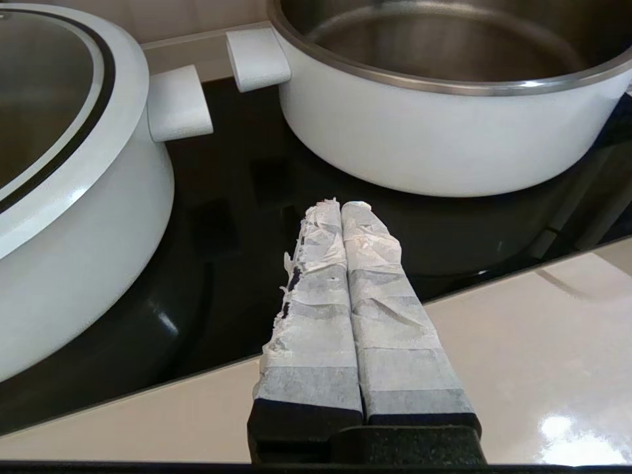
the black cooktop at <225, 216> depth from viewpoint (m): 0.37
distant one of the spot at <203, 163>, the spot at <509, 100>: spot at <203, 163>
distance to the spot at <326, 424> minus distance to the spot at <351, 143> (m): -0.29
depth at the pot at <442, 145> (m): 0.33
